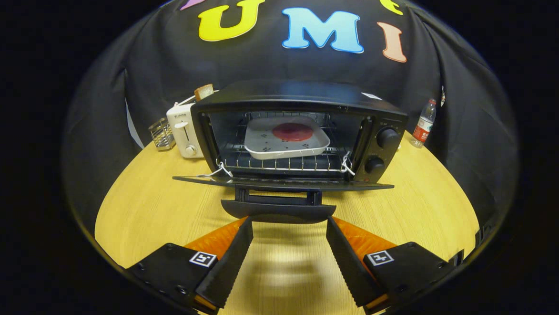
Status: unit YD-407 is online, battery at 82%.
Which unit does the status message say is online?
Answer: The unit that is online is YD-407.
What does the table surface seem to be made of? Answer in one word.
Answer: Wood
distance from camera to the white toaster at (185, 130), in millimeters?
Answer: 304 millimetres
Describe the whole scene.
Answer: An open black toaster oven sits on a light wood-look table, with a white tray holding something red inside it. A white toaster stands to its left and a bottle to its right, while dark fabric with colourful letters hangs behind. The two jaws of a gripper reach in from the bottom of the view.
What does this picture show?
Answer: A robot gripper faces an open black toaster oven with a tray inside, on a wooden-looking table.
